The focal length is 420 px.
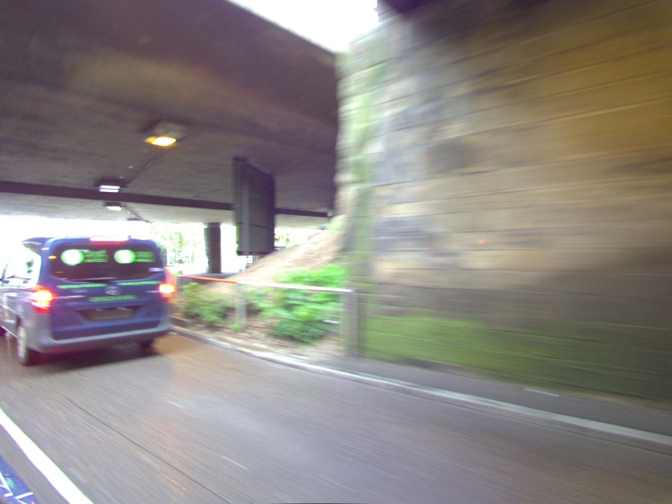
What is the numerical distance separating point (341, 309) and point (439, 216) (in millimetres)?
2011

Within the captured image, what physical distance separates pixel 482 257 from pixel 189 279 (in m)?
6.56

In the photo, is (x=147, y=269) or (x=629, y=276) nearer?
(x=629, y=276)

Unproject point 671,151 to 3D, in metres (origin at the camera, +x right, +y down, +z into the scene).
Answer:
(2.88, -0.84, 3.70)

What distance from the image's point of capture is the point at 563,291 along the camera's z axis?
4174 mm

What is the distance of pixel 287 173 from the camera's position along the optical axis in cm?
1496

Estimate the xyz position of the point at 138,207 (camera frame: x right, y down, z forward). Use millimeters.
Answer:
(-11290, -2477, 23607)

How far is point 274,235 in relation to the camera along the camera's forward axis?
15.4 meters

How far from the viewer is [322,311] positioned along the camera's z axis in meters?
6.51

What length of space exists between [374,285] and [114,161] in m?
10.5

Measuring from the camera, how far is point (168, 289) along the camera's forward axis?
646cm

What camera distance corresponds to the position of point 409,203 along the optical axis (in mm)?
5298

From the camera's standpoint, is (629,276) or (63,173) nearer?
(629,276)

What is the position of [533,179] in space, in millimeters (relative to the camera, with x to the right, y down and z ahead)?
(2025, -729, 4382)

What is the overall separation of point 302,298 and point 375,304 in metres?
1.72

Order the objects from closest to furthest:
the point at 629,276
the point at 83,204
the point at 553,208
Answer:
the point at 629,276, the point at 553,208, the point at 83,204

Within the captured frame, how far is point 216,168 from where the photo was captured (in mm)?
13917

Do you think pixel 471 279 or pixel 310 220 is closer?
pixel 471 279

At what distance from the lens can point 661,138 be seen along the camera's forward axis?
374 cm

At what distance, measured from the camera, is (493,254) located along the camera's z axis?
461 cm

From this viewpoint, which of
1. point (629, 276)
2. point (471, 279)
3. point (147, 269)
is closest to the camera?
point (629, 276)

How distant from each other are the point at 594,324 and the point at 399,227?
7.60 feet

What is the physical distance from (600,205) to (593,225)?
0.62 feet
